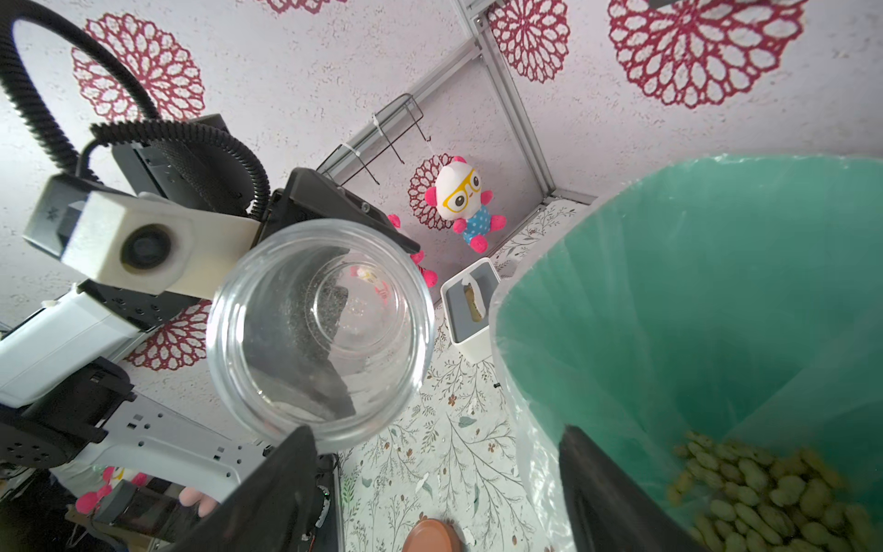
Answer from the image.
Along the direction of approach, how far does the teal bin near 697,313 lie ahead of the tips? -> 16.4 centimetres more.
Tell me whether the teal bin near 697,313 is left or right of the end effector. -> Hmm, right.
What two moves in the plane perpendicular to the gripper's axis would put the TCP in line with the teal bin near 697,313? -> Go 22.4 centimetres right and 6.4 centimetres down.
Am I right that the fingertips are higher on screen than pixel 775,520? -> Yes.
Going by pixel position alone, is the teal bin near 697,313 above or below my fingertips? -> In the picture, the teal bin near 697,313 is above the fingertips.
